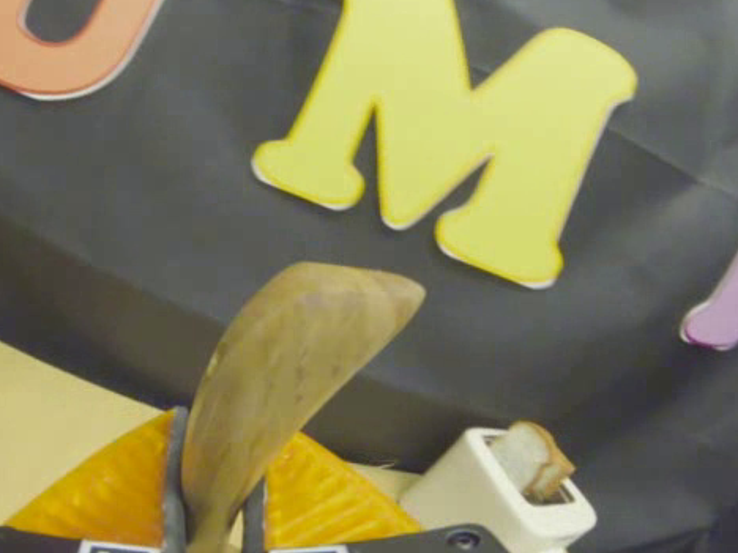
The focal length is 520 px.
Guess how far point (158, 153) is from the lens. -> The depth is 0.515 metres.
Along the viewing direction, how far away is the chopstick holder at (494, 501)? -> 0.471 metres or so.
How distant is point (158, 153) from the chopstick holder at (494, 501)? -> Looks like 0.549 metres.
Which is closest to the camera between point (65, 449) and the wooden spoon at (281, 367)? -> Going with the wooden spoon at (281, 367).
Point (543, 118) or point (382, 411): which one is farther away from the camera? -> Point (382, 411) lies farther out.
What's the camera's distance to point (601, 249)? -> That's 0.555 metres.
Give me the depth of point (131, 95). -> Point (131, 95) sits about 0.497 metres away.
